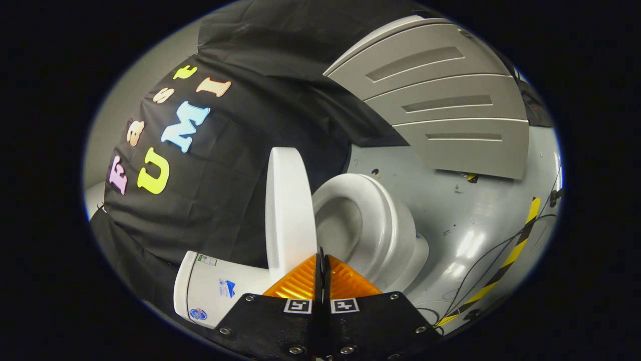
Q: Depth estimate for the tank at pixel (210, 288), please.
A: 25.3 centimetres
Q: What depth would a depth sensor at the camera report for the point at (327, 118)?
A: 103.6 centimetres
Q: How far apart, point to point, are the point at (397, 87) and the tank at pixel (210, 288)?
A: 65.3 centimetres
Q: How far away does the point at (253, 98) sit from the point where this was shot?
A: 88.9 centimetres
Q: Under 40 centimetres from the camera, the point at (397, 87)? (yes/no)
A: Yes
